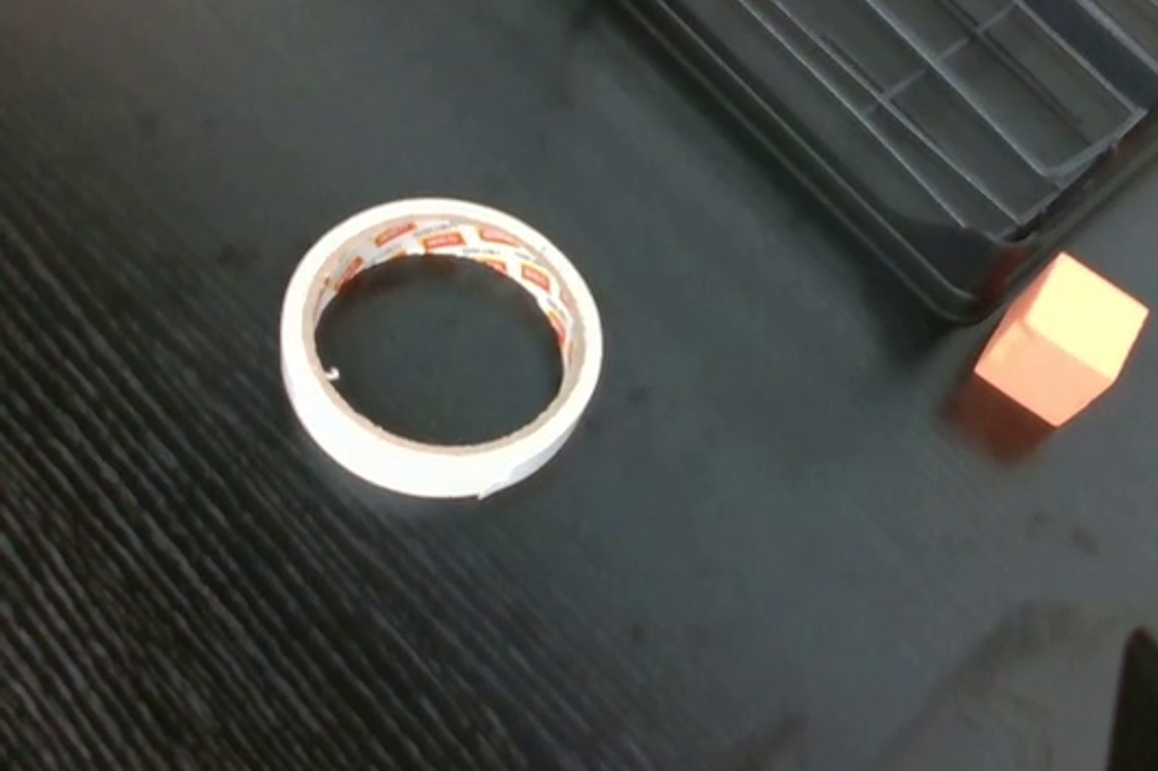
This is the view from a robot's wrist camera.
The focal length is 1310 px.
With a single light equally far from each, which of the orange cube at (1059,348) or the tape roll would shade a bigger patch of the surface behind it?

The tape roll

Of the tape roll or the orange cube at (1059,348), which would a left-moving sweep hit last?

The tape roll

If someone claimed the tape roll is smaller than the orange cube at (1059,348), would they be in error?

Yes

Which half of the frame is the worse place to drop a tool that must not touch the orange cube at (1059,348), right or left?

Right

